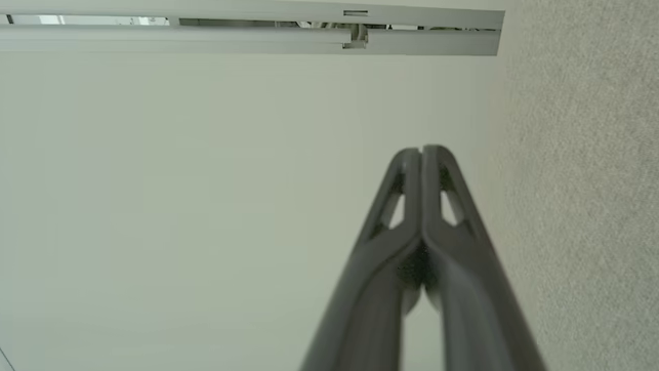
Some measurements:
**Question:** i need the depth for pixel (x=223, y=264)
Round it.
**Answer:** 108 centimetres

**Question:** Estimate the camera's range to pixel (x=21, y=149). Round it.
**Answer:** 91 centimetres

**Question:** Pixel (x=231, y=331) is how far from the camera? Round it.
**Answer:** 122 centimetres

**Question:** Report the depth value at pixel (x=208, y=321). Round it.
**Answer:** 119 centimetres

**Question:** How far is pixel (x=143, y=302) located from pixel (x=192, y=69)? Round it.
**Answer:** 58 centimetres

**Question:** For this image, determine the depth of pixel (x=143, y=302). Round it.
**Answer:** 116 centimetres

